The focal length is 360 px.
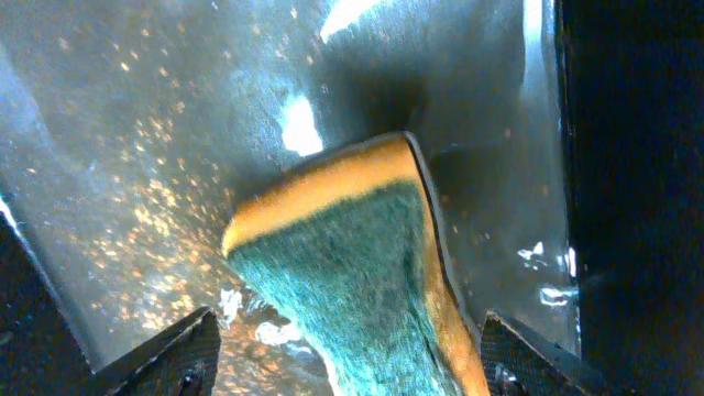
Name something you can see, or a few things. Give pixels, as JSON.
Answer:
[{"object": "yellow-and-green sponge", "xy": [341, 253]}]

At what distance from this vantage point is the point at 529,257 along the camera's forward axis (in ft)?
0.368

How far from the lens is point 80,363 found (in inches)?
5.03

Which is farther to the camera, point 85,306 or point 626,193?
point 85,306

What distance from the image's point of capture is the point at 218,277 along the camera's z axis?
0.121m

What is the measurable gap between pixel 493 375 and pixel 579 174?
5.7 centimetres

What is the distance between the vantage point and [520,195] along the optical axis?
0.106 m

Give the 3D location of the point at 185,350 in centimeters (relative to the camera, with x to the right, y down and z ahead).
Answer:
(-3.6, 3.4, 7.7)

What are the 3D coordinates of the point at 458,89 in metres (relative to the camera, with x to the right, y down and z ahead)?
(0.030, -0.029, 0.098)

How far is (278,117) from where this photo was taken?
103 mm

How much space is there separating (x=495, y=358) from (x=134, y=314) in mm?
121

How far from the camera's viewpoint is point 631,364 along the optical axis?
0.319ft

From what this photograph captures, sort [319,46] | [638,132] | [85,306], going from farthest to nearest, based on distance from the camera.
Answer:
[85,306], [319,46], [638,132]

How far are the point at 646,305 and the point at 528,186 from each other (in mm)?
40

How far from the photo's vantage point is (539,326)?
4.73 inches

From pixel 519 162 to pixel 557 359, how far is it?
0.184 feet

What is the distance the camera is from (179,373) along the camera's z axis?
2.98 inches

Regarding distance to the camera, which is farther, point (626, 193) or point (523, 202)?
point (523, 202)
